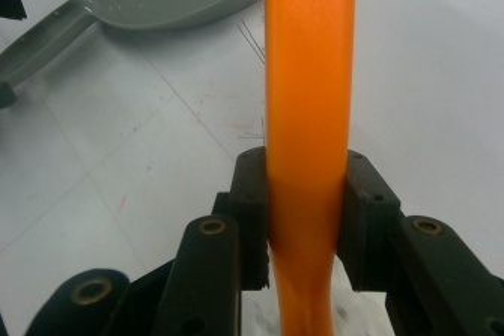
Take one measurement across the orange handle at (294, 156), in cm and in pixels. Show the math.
True size ≈ 2.2 cm
Edge pixels: (265, 156), (346, 156)
Size in pixels = 346 - 265 = 81 px
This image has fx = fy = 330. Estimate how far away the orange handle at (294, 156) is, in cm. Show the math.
Depth = focal length × true size / size in pixels = 330 × 2.2 / 81 = 9.0 cm
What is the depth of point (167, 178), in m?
0.230
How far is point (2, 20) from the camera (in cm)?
31.6
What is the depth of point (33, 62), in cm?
24.7
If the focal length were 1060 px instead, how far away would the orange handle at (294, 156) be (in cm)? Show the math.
Depth = focal length × true size / size in pixels = 1060 × 2.2 / 81 = 28.8 cm
